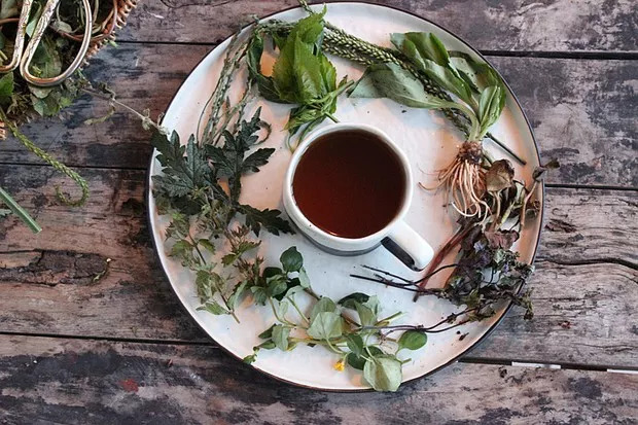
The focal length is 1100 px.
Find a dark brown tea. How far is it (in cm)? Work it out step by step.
Position in the image: (349, 183)
Edge pixels: (293, 176), (403, 190)
Size in pixels = √((403 - 293)² + (190 - 176)²) = 111 px
Real size ≈ 7.6 cm
Depth = focal length · real size / size in pixels = 1100 · 7.6 / 111 = 75.3 cm
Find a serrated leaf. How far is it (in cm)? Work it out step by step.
Position in the image: (264, 220)
Edge pixels: (238, 209), (293, 232)
Size in pixels = √((293 - 238)² + (232 - 209)²) = 60 px
Real size ≈ 4.2 cm
Depth = focal length · real size / size in pixels = 1100 · 4.2 / 60 = 77.0 cm
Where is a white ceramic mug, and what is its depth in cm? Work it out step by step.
Position in the image: (367, 243)
Edge pixels: (293, 154), (426, 264)
Size in pixels = √((426 - 293)² + (264 - 154)²) = 173 px
Real size ≈ 11.4 cm
Depth = focal length · real size / size in pixels = 1100 · 11.4 / 173 = 72.5 cm
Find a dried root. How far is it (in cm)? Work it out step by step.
Position in the image: (464, 181)
Edge pixels: (464, 215), (465, 142)
Size in pixels = √((465 - 464)² + (215 - 142)²) = 73 px
Real size ≈ 5.2 cm
Depth = focal length · real size / size in pixels = 1100 · 5.2 / 73 = 78.4 cm
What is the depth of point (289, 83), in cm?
76.9
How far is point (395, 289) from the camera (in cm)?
78.2
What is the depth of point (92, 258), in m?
0.812
